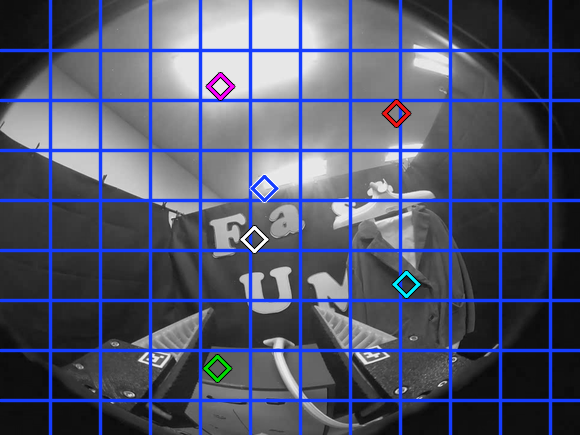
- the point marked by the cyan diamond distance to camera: 46 centimetres.
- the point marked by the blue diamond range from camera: 320 centimetres.
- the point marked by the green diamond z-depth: 37 centimetres.
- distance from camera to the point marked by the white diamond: 119 centimetres.
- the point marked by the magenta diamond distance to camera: 130 centimetres.
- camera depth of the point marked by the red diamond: 204 centimetres.
